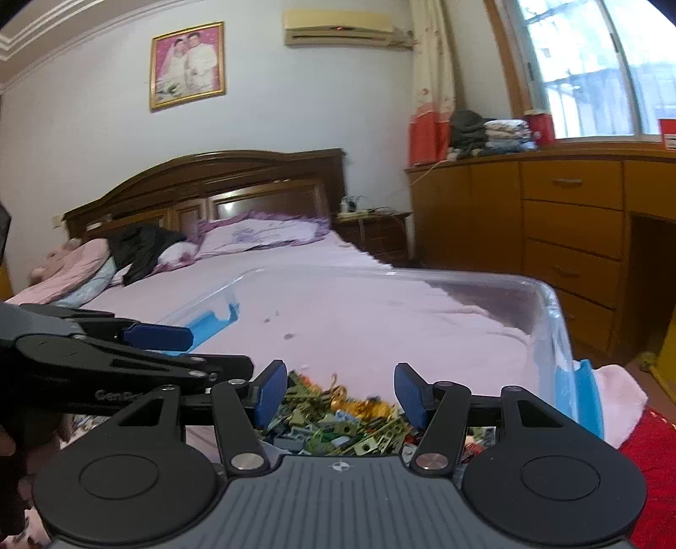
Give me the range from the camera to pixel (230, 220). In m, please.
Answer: 1.822 m
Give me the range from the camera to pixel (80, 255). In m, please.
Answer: 1.354 m
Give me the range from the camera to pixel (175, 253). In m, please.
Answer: 1.503 m
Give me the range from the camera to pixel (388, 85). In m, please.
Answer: 1.941 m
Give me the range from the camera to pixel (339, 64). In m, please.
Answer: 1.837 m
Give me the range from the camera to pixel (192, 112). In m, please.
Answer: 1.739 m
